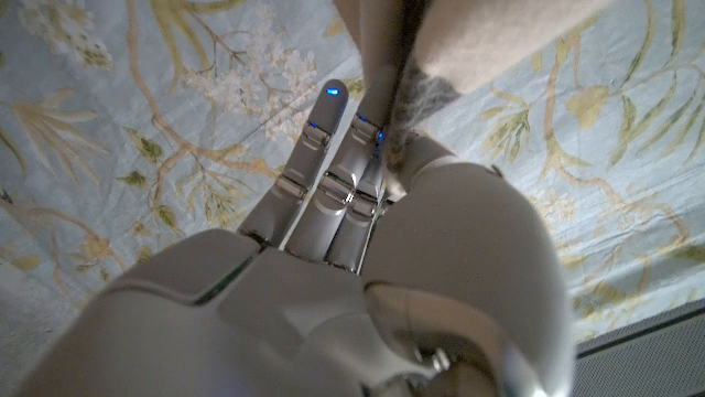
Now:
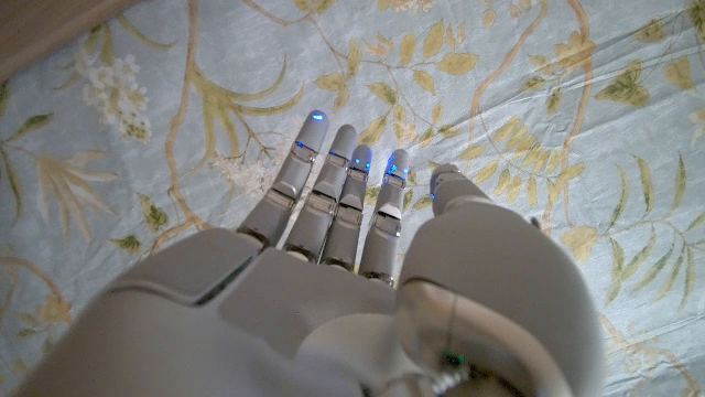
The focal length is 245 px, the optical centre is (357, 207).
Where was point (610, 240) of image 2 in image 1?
[622, 99]
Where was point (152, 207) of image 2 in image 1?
[143, 140]
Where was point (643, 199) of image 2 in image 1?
[670, 40]
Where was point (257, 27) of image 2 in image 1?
out of view
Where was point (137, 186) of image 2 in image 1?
[120, 120]
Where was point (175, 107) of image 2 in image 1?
[124, 19]
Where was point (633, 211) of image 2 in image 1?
[656, 57]
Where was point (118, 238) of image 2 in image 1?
[123, 176]
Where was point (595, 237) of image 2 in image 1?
[605, 98]
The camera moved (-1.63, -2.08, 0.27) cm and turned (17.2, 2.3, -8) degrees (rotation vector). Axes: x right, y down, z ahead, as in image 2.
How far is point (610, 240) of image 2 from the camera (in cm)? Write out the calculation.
Same point in image 1: (622, 99)
Lens distortion: small, but non-square pixels can throw off triangulation
Depth by eye ≈ 29.3 cm
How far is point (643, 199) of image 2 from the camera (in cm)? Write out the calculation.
Same point in image 1: (670, 40)
Lens distortion: small, but non-square pixels can throw off triangulation
Depth by eye ≈ 28.5 cm
